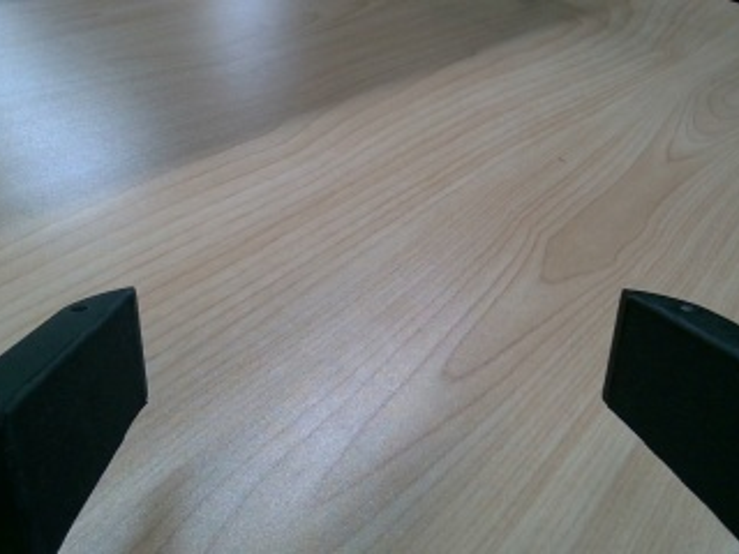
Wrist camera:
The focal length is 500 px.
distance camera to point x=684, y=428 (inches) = 3
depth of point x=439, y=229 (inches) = 9
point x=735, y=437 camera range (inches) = 3
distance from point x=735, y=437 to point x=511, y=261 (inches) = 5
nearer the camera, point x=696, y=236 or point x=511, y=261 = point x=511, y=261
